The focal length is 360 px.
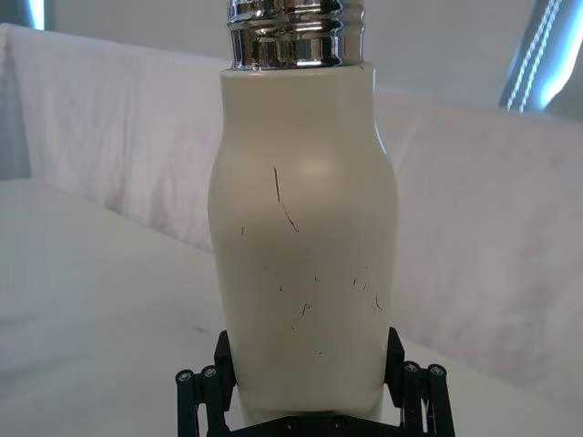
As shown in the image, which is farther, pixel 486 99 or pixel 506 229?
pixel 486 99

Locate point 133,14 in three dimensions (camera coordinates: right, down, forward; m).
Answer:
(-0.388, -0.508, 0.858)

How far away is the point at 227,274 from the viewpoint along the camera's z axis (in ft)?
0.425

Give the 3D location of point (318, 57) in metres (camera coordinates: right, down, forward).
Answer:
(0.007, -0.046, 0.100)

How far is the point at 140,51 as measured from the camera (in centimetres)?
66.7

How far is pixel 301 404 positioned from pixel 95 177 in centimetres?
78.8

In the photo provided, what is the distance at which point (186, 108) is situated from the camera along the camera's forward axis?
0.632 meters

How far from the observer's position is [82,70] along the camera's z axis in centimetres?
72.7

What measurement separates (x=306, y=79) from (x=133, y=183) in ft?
2.341

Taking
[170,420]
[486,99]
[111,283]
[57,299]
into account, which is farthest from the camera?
[486,99]

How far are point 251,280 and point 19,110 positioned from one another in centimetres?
100.8

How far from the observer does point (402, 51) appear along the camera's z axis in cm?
62.8

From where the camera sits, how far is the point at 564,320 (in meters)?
0.436

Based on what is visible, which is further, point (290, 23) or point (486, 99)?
point (486, 99)

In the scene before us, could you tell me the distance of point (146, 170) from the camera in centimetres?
70.3

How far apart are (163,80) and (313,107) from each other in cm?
63.7

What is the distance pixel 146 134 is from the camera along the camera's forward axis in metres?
0.685

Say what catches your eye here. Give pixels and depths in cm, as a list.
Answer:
- thermos (302, 247): 11.2 cm
